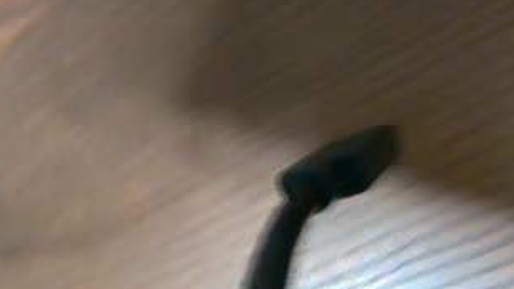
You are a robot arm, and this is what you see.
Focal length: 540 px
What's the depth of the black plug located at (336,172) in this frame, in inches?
I'd say 6 inches.
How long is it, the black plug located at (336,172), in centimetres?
I'd put the black plug located at (336,172) at 3 centimetres.
